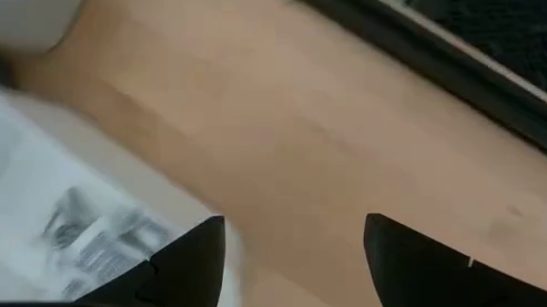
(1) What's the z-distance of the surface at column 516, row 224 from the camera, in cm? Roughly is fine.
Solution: about 23 centimeters
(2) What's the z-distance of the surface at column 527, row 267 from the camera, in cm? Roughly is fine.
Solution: about 23 centimeters
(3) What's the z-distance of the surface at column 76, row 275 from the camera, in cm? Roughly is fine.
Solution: about 24 centimeters
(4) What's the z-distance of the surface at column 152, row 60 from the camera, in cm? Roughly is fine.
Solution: about 24 centimeters
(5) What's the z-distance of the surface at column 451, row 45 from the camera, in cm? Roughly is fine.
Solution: about 23 centimeters
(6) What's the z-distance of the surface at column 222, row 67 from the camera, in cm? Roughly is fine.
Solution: about 24 centimeters
